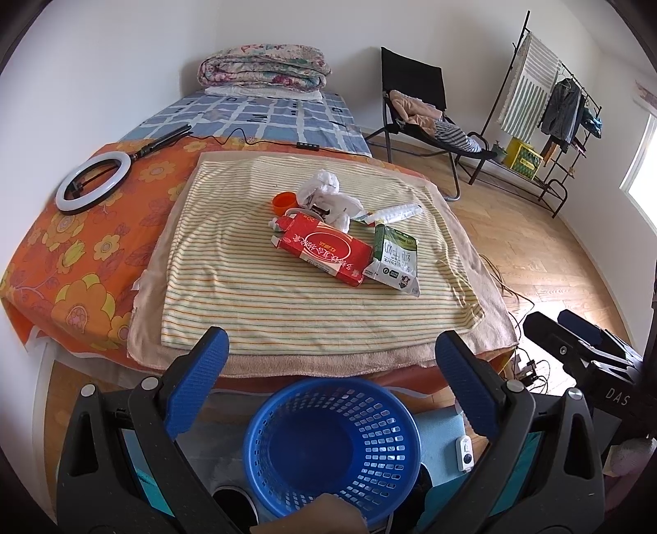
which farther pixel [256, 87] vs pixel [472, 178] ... pixel [472, 178]
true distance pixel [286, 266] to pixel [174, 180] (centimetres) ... 37
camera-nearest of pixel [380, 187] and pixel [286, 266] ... pixel [286, 266]
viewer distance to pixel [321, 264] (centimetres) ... 37
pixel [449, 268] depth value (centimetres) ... 46
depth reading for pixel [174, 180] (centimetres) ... 49
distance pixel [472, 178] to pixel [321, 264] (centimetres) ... 187
